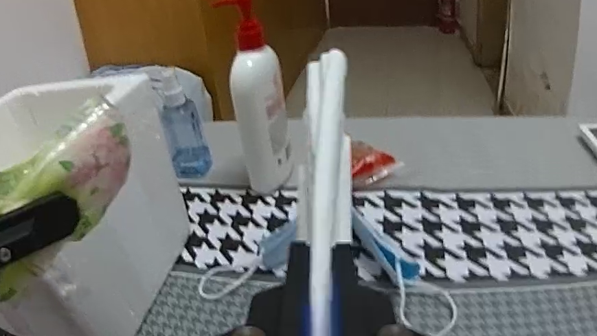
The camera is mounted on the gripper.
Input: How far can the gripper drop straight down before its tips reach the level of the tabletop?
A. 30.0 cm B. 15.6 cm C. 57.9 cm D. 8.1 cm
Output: B
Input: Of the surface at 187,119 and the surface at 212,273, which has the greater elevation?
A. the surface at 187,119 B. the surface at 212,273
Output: A
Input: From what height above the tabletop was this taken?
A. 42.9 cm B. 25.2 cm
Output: B
